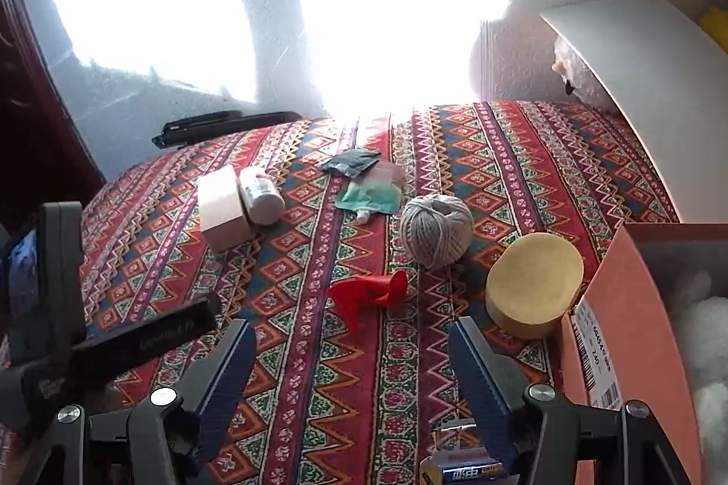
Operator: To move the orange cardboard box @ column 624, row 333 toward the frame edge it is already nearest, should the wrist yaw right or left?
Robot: left
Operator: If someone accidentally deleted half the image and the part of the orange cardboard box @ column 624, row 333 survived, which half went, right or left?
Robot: left
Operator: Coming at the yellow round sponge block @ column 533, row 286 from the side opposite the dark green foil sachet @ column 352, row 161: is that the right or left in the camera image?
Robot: right
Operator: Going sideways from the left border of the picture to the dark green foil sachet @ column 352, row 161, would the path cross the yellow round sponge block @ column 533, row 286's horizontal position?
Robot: no
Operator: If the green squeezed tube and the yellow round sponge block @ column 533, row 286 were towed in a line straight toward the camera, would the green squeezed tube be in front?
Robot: no
